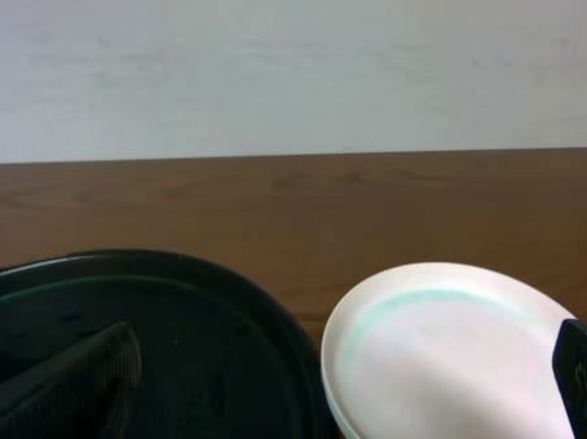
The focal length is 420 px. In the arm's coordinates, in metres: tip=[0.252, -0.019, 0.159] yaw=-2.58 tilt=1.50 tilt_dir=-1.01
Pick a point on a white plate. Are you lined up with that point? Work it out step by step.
White plate: pixel (438, 340)
Where the gripper would land if lowered straight down: below the picture
Offset right in the picture ≈ 0.074 m
Offset up in the picture ≈ 0.163 m
Picture right, in the arm's axes = (cos(yaw), sin(yaw)) = (cos(-2.58), sin(-2.58)) = (-0.846, -0.533)
Picture up, in the arm's axes = (-sin(yaw), cos(yaw)) = (0.533, -0.846)
Move = offset right × picture right + offset up × picture up = 0.074 × (-0.846, -0.533) + 0.163 × (0.533, -0.846) = (0.024, -0.177) m
New position = tip + move = (0.252, -0.019) + (0.024, -0.177) = (0.276, -0.196) m
Length of the move = √(0.024² + (-0.177)²) = 0.179 m
Lined up (within 0.02 m)? 0.179 ≥ 0.02, so no
